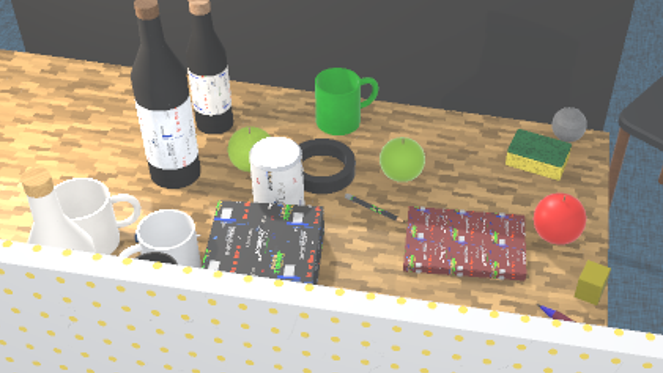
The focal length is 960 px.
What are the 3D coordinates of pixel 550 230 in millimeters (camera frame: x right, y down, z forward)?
(314, 63, 1352)

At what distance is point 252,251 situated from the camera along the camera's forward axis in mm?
1314

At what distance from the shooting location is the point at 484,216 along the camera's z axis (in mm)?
1417

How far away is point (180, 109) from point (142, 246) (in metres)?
0.214

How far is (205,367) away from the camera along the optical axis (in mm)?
712

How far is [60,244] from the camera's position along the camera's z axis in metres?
1.105

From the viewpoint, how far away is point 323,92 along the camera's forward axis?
5.010 ft

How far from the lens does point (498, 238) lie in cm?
138.4

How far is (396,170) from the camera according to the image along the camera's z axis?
1456mm

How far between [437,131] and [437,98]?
0.774ft

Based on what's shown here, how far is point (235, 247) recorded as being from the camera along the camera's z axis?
1.319 metres

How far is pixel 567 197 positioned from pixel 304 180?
396mm

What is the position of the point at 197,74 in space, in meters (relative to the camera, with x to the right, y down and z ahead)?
(-0.201, -0.169, 1.501)

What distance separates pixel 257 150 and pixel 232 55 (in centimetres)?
50.6

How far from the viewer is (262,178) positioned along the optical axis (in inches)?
54.05

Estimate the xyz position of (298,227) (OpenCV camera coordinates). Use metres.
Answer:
(-0.045, 0.057, 1.346)
